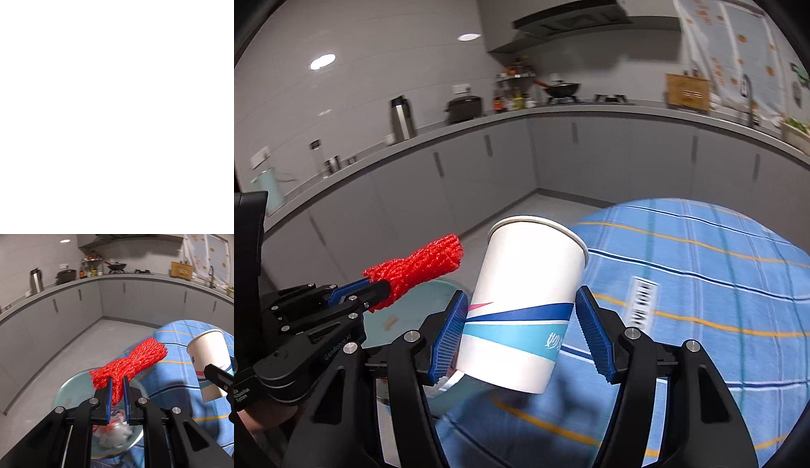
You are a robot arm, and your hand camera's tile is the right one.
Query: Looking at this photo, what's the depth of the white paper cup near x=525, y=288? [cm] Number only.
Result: 9.5
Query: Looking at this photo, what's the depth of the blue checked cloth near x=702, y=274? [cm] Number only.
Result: 23.7
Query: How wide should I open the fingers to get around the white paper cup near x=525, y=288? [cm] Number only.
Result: 4.9
